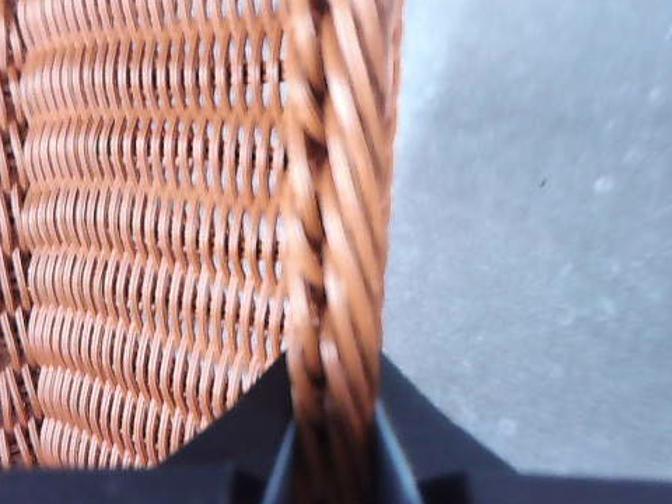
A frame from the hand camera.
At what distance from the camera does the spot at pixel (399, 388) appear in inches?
roughly 4.1 in
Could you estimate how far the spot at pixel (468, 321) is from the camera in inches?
roughly 16.9 in
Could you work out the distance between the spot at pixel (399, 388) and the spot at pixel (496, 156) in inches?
roughly 15.5 in
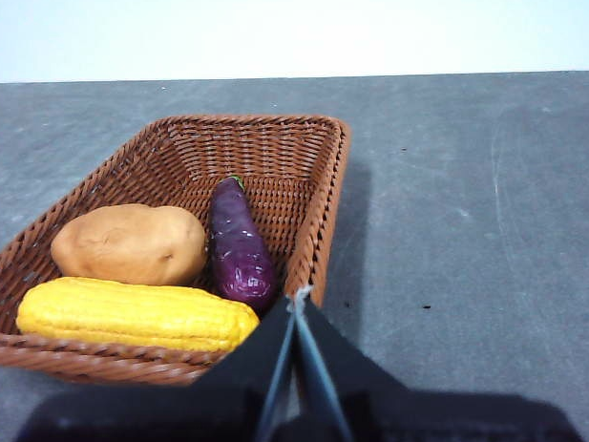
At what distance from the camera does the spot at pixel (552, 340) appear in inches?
roughly 10.2 in
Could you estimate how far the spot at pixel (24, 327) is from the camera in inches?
roughly 8.9 in
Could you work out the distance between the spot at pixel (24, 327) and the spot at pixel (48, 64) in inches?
roughly 26.9 in
